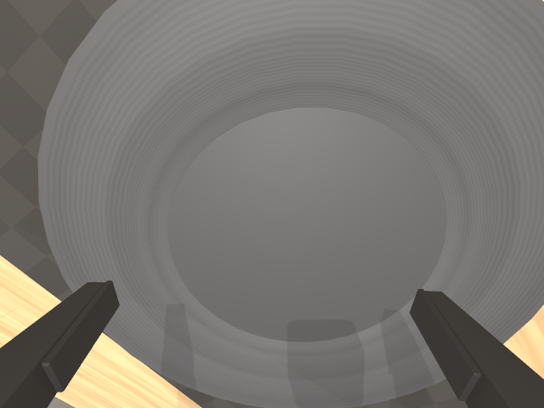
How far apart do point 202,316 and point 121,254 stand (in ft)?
0.185

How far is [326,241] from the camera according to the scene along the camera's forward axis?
129 mm

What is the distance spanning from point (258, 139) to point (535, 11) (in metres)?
0.093

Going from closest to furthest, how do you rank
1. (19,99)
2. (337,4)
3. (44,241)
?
(337,4) → (19,99) → (44,241)

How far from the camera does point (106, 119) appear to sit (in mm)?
99

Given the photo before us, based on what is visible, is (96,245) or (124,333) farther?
(124,333)

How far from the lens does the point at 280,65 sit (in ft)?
0.303

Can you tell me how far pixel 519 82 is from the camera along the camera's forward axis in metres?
0.089

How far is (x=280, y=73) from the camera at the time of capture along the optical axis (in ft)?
0.310

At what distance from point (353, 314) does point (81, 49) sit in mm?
167

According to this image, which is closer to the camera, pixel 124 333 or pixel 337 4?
pixel 337 4

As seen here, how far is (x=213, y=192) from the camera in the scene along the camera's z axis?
0.393 ft

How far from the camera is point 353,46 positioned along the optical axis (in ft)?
0.290

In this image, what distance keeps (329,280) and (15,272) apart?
0.567ft

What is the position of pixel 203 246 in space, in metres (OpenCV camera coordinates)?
(-0.034, 0.021, 0.133)

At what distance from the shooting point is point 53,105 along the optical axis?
94 millimetres

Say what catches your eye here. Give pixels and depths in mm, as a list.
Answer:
- plate [300,186]: 117 mm

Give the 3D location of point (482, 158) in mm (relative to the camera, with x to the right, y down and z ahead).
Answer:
(82, -18, 104)
